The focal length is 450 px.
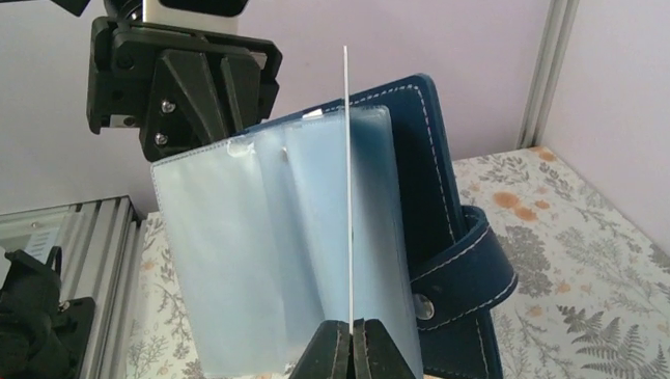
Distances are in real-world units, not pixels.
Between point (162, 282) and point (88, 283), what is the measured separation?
9.6 centimetres

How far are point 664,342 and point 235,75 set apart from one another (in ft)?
1.808

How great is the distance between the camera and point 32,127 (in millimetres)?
637

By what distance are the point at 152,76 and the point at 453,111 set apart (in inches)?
24.86

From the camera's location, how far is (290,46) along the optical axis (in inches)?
25.35

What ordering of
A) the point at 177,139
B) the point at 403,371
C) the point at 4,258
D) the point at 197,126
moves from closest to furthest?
the point at 403,371
the point at 197,126
the point at 177,139
the point at 4,258

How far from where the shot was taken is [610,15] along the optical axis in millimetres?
615

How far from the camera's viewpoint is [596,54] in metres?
0.655

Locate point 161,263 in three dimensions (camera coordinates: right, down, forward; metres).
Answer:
(-0.241, 0.102, 0.624)

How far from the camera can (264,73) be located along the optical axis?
273 mm

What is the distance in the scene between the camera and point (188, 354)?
20.09 inches

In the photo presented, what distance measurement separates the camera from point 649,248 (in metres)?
0.602

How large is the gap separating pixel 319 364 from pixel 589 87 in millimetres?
758

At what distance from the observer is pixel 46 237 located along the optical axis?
66.8cm

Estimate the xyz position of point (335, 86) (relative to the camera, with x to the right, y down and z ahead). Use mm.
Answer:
(1, -161, 698)

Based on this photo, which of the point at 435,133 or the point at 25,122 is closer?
the point at 435,133

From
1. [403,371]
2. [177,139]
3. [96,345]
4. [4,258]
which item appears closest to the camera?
[403,371]

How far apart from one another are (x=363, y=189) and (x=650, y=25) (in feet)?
2.088

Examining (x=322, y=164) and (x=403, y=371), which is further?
(x=322, y=164)

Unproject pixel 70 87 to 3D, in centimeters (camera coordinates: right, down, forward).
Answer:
(-36.3, -13.9, 61.5)

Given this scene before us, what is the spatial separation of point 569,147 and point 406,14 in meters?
0.370

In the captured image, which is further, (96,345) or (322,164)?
(96,345)

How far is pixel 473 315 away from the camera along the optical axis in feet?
0.429
